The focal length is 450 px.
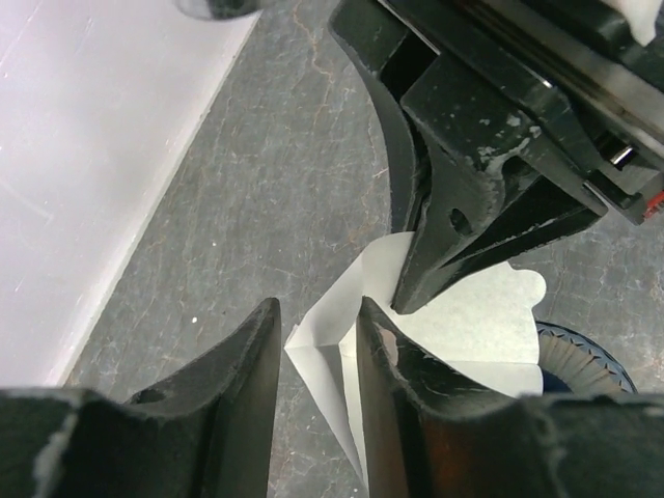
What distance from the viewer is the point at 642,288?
1.275 ft

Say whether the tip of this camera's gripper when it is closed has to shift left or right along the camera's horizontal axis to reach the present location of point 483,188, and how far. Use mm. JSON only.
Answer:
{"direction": "right", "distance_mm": 36}

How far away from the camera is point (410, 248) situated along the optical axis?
0.147m

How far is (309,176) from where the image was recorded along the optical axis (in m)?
0.551

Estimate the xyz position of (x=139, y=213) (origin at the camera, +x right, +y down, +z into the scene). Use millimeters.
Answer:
(-274, -51, 631)

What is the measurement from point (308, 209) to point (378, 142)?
11.4cm

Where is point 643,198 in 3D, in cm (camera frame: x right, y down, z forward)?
(7.8, -1.3, 11.3)

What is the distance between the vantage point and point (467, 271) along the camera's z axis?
0.168 metres

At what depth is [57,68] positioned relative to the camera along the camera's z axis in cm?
49.7

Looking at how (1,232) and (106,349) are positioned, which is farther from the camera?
(106,349)

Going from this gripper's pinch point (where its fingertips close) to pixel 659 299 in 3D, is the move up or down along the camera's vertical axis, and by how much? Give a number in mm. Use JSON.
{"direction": "down", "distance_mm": 24}

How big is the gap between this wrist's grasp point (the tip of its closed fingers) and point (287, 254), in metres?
0.382

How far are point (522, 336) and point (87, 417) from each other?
0.589ft

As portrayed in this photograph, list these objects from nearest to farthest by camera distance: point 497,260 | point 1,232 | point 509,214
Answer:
point 509,214 < point 497,260 < point 1,232

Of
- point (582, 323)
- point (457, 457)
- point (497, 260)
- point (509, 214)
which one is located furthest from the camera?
point (582, 323)

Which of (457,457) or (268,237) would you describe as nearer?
(457,457)

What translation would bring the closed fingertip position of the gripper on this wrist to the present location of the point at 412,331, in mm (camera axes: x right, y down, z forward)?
(38, 15, 36)

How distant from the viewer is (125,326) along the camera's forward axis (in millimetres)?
582

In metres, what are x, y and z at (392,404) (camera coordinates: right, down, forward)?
(0.009, 0.023, 0.067)

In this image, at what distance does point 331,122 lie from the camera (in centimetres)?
56.7

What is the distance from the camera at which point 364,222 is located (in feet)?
1.656

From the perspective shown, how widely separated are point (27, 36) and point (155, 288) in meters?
0.315

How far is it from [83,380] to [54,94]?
35.7cm

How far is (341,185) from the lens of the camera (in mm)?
532

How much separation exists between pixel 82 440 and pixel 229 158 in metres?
0.607

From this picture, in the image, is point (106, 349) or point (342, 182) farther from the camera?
point (106, 349)

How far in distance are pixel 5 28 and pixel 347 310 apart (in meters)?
0.504
